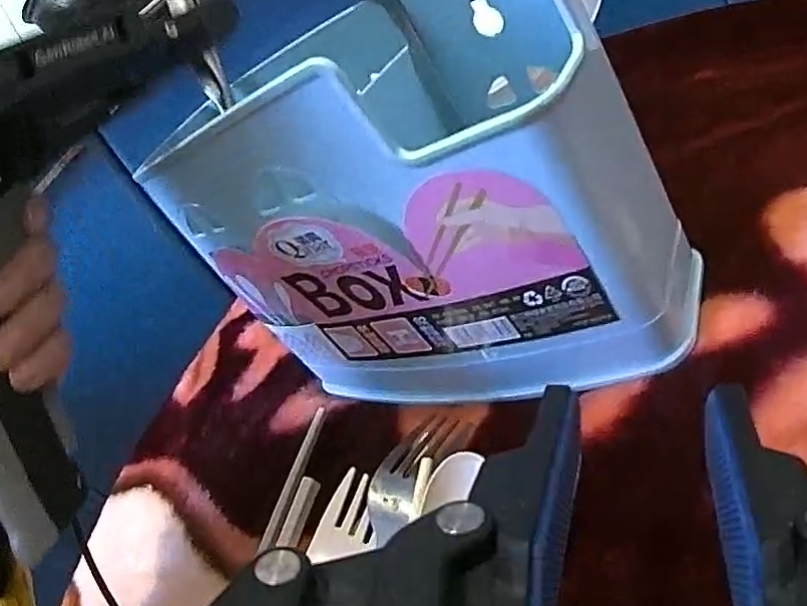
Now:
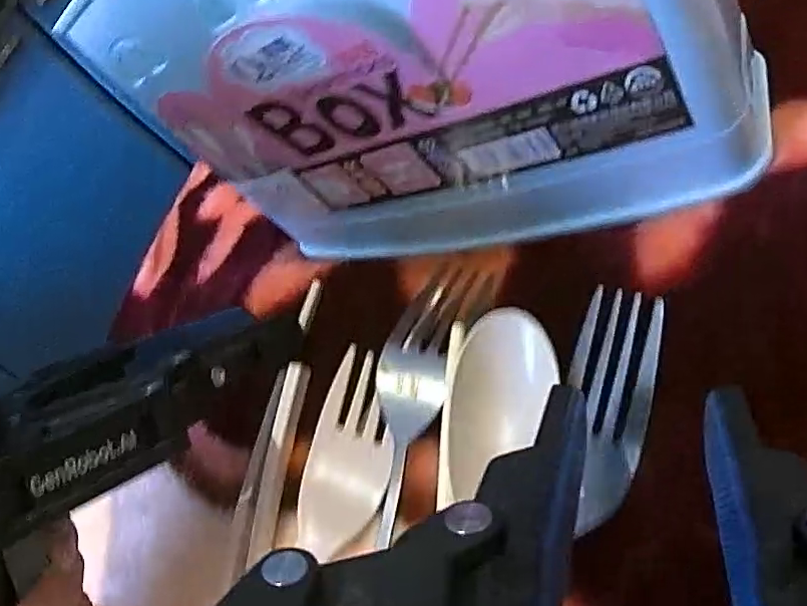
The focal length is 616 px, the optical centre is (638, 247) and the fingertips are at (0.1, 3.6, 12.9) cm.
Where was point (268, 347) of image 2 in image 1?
[284, 464]
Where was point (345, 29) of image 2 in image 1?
[357, 233]
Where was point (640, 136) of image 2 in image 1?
[579, 326]
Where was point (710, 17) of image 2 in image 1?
[626, 240]
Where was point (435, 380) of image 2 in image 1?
[413, 500]
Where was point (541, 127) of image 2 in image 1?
[503, 315]
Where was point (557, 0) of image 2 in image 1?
[506, 226]
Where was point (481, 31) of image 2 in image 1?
[454, 244]
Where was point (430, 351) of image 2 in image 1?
[409, 477]
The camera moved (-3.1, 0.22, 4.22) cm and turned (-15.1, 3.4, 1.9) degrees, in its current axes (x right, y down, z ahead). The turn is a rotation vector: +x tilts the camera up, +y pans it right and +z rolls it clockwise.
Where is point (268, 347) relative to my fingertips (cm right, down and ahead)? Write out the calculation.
In image 1: (284, 464)
Lens distortion: too large to triangulate
Estimated depth: about 17.5 cm
Right of the camera: about -12.2 cm
Down from the camera: about 3.3 cm
Offset = (right, down, depth) - fingertips = (-12.2, 3.3, 17.5) - (0.1, 3.6, 12.9) = (-12.3, -0.3, 4.6) cm
Is that point where the fingertips would close? no
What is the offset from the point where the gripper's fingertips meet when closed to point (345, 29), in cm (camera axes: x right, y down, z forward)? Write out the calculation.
In image 1: (357, 233)
Lens distortion: too large to triangulate
Estimated depth: about 11.8 cm
Right of the camera: about -6.4 cm
Down from the camera: about -4.8 cm
Offset = (right, down, depth) - fingertips = (-6.4, -4.8, 11.8) - (0.1, 3.6, 12.9) = (-6.5, -8.4, -1.1) cm
Is that point where the fingertips would close? no
